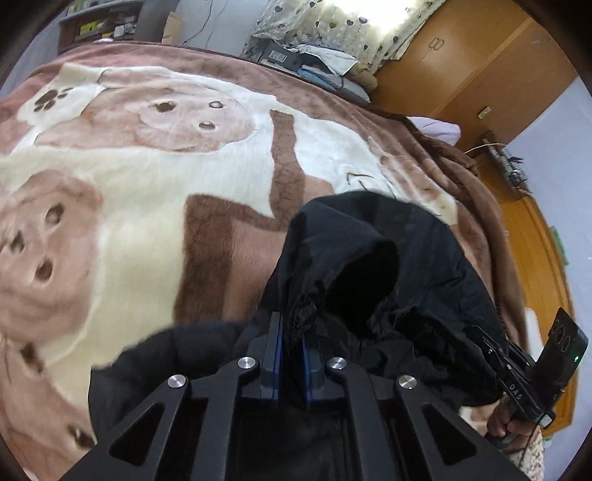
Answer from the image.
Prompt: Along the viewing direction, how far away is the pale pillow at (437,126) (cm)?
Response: 72.8 cm

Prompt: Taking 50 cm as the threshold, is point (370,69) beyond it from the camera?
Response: yes

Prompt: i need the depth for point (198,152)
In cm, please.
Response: 31.8 cm

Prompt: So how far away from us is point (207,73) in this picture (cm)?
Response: 43.9 cm

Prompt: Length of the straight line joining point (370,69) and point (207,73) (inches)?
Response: 48.6 in

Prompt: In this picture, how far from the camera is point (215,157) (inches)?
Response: 12.9 in

